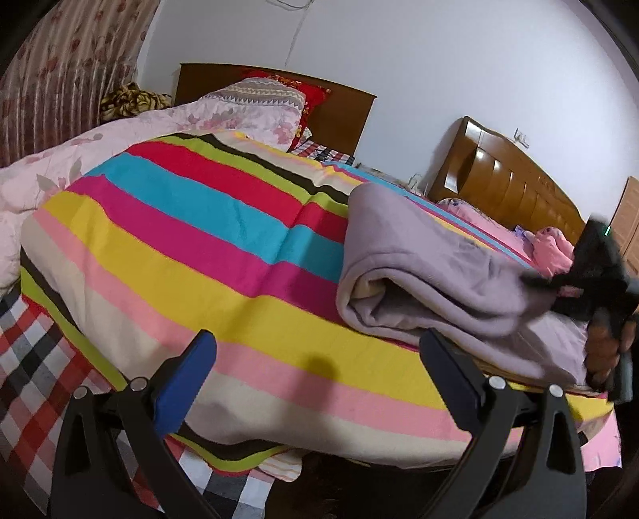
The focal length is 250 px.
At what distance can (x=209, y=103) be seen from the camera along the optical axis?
3.429ft

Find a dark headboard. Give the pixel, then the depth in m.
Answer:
(344, 108), 1.360 m

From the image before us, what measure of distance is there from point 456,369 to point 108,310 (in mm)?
186

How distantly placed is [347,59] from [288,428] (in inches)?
69.97

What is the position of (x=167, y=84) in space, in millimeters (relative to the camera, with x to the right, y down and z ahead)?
(-1224, -1446, 1309)

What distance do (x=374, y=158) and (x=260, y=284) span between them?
1618 millimetres

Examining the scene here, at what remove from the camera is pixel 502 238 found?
1.095m

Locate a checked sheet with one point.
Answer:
[28, 351]

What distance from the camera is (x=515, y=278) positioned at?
0.194 meters

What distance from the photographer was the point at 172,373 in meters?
0.071

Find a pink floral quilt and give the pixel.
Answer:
(48,172)

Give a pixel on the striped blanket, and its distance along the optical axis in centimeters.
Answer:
[180,240], 17.7 centimeters

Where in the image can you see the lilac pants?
(419, 256)

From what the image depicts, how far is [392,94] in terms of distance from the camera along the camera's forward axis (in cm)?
127.8

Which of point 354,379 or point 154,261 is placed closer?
point 354,379

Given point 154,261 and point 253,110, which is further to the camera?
point 253,110

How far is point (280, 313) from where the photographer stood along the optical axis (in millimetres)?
153

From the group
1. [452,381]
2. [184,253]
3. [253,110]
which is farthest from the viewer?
[253,110]

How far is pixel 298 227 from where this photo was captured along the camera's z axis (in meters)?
0.243

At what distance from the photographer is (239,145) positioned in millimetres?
373

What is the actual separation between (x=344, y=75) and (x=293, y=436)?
5.734 feet

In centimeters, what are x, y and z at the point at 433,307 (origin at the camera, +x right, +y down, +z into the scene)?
(7.6, 2.9, 14.9)
